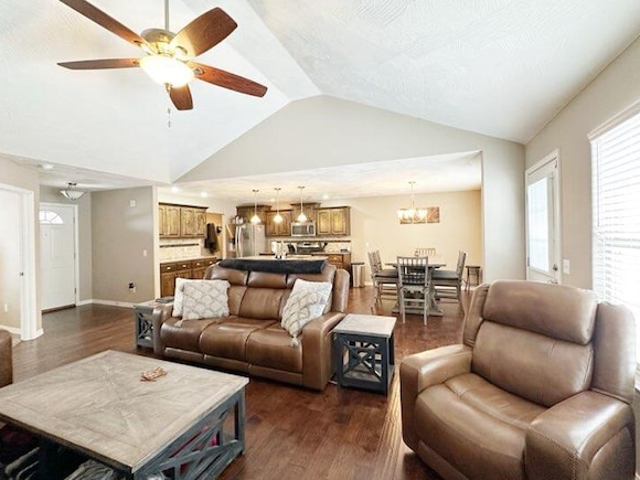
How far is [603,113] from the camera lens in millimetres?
1804

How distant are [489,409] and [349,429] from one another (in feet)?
3.37

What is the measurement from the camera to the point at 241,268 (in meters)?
3.62

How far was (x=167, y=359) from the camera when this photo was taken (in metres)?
3.33

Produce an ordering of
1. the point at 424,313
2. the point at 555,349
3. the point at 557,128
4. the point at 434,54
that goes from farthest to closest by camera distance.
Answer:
the point at 424,313 > the point at 557,128 > the point at 434,54 > the point at 555,349

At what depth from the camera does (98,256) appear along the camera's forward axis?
6395mm

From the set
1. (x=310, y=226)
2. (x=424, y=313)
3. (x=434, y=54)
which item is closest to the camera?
(x=434, y=54)

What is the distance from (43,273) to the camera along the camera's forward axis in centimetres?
574

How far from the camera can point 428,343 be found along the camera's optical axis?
364 cm

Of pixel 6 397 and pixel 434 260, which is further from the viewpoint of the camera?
pixel 434 260

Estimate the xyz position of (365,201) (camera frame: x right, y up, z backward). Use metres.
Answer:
(1.29, 1.08, -7.90)

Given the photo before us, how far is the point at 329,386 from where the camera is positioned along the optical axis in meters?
2.70

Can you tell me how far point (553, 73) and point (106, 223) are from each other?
24.7 feet

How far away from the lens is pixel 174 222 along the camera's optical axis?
6568 millimetres

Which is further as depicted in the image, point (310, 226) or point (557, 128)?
point (310, 226)

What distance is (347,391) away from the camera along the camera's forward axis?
8.61ft

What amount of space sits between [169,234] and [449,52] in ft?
20.4

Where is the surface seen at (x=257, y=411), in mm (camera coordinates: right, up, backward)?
(-493, -1374, -2379)

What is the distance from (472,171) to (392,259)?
3.46 meters

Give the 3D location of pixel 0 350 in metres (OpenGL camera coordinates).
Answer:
(-2.62, -0.90, -2.52)

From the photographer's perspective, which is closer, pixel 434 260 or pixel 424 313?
pixel 424 313

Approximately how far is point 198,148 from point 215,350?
3.45m

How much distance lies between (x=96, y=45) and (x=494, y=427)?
4.12 metres
